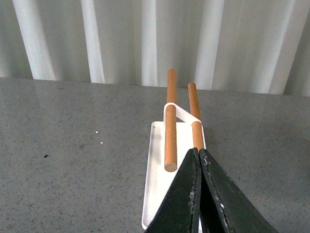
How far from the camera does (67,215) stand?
0.403 m

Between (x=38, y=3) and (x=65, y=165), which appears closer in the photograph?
(x=65, y=165)

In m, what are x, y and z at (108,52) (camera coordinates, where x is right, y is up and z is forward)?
(-0.116, 0.161, 0.685)

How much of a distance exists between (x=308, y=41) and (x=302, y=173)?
1.208ft

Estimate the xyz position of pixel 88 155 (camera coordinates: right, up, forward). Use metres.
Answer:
(-0.120, -0.070, 0.508)

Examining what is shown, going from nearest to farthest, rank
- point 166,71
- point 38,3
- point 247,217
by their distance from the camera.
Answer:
point 247,217 < point 38,3 < point 166,71

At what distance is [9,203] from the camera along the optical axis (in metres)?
0.419

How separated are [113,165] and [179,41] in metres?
0.354

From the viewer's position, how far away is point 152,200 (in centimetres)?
42.1

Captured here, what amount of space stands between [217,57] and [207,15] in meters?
0.107

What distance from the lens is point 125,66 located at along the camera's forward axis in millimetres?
747

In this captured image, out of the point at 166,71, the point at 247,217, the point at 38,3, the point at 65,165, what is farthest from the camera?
the point at 166,71

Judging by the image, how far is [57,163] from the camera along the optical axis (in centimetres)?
48.9

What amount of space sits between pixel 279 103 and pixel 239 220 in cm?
68.8

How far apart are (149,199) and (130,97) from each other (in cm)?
31.9

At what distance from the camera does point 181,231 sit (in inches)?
2.47

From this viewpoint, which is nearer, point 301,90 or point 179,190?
point 179,190

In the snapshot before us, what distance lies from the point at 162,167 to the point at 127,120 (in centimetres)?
16.2

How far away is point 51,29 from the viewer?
667 mm

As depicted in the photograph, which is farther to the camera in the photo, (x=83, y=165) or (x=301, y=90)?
(x=301, y=90)

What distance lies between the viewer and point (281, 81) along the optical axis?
70.7 cm

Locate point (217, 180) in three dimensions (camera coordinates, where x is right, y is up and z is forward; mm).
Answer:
(18, -19, 80)

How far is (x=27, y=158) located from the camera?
0.499 metres
